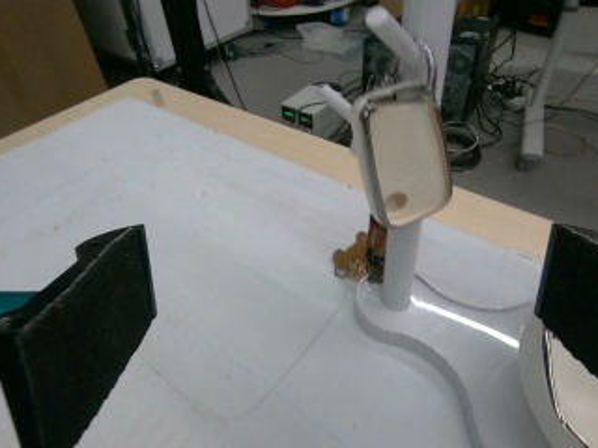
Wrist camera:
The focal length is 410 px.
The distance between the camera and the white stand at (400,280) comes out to 27 cm.
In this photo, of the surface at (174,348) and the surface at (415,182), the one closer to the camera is the surface at (415,182).
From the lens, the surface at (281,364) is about 28 cm away.
